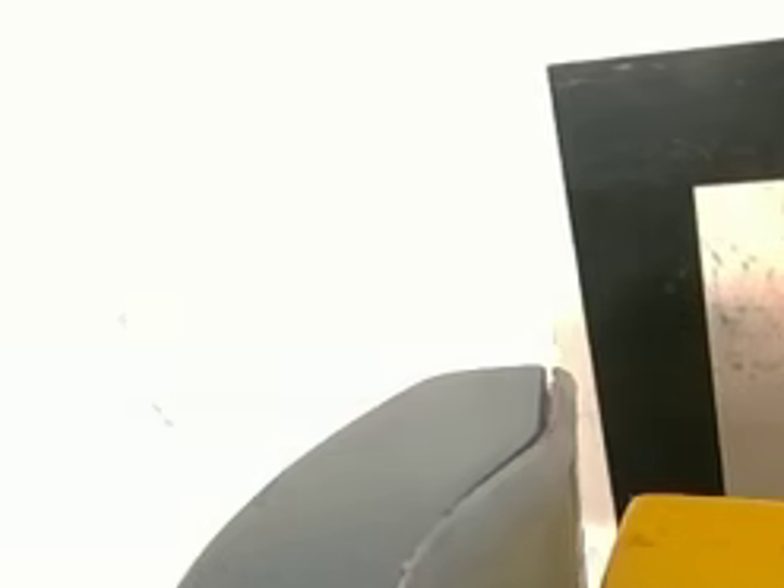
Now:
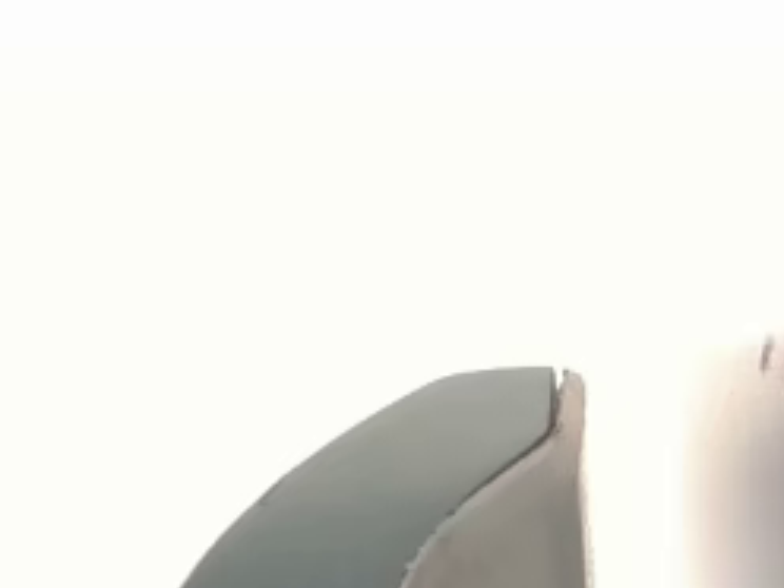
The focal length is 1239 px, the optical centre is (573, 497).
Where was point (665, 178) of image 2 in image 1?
out of view
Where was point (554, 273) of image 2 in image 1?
out of view
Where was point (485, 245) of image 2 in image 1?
out of view
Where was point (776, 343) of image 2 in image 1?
out of view
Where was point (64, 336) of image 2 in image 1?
out of view
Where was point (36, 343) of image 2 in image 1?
out of view
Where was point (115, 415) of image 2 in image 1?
out of view
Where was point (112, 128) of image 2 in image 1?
out of view
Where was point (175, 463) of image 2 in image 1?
out of view
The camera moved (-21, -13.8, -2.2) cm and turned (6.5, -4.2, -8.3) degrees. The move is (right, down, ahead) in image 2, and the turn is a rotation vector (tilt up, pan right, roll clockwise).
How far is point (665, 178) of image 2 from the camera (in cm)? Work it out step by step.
In image 1: out of view, so can't triangulate
Estimated depth ~ 20.7 cm
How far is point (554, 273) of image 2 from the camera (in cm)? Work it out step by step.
In image 1: out of view, so can't triangulate
Estimated depth ~ 22.0 cm
